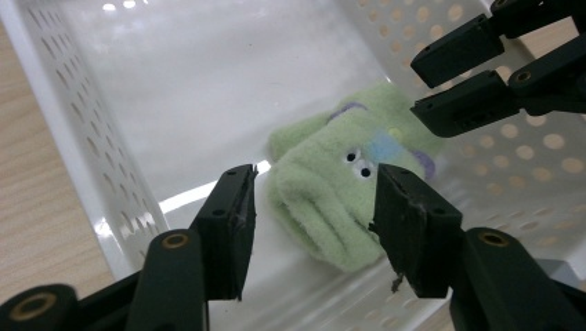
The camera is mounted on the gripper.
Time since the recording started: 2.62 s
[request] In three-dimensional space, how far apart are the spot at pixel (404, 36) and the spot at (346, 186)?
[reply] Going straight from the spot at pixel (404, 36) to the spot at (346, 186) covers 5.2 inches.
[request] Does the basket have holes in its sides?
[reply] Yes, the basket's sides have holes in them.
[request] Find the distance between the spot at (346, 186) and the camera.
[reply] Looking through the camera, the spot at (346, 186) is about 5.9 inches away.
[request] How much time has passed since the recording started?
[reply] 2.62 seconds have passed since the recording started.
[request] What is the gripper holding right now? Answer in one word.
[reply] Nothing
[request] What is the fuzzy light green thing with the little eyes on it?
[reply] It looks like a folded piece of soft fabric, such as a fuzzy sock or cloth, with a cartoon face.
